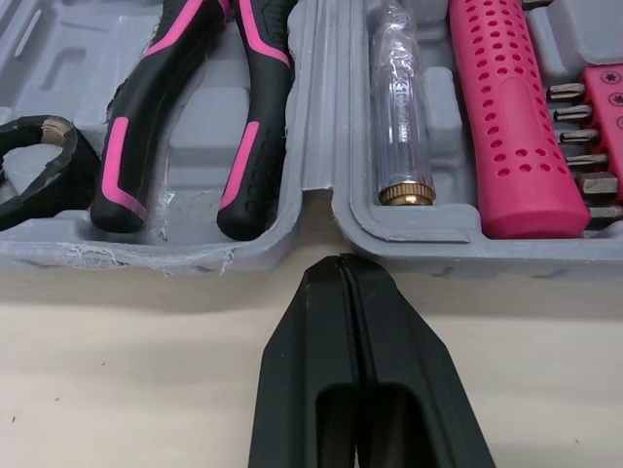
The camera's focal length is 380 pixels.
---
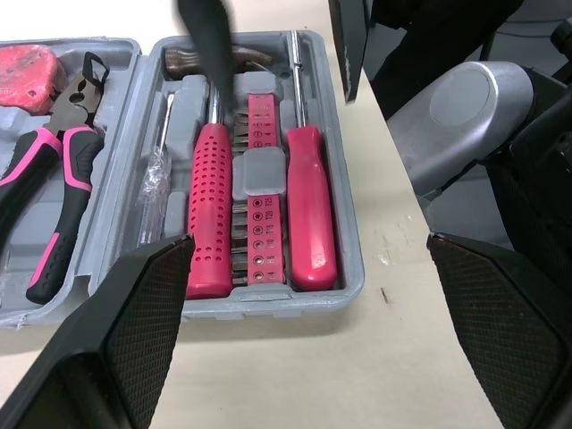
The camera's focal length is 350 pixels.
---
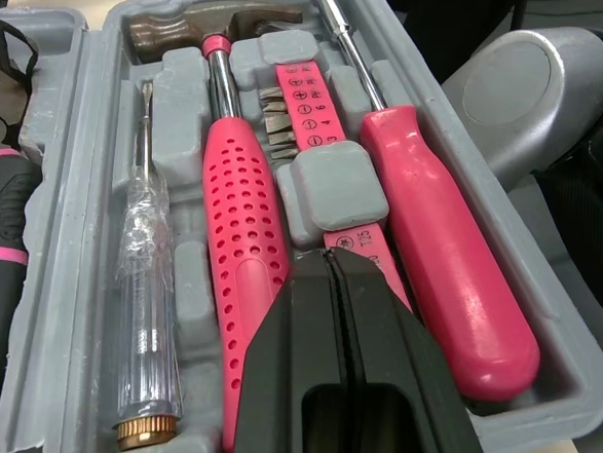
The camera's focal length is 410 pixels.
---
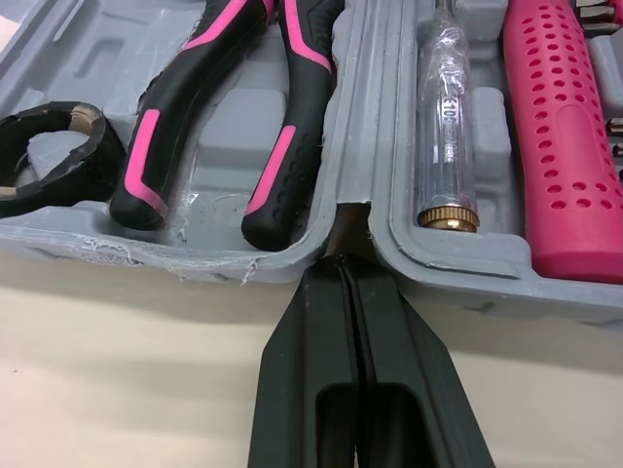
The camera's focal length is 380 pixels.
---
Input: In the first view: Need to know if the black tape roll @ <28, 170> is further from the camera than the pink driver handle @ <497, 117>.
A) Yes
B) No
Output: A)
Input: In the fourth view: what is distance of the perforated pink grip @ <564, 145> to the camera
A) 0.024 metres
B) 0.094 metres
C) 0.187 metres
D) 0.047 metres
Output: B)
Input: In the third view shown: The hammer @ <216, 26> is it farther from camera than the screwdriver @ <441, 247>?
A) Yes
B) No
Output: A)
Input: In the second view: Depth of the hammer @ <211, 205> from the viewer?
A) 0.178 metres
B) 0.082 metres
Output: A)
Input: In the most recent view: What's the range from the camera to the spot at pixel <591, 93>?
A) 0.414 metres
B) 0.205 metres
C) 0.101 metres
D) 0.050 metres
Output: C)
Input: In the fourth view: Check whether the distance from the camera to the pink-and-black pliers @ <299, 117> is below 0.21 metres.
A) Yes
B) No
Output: A)
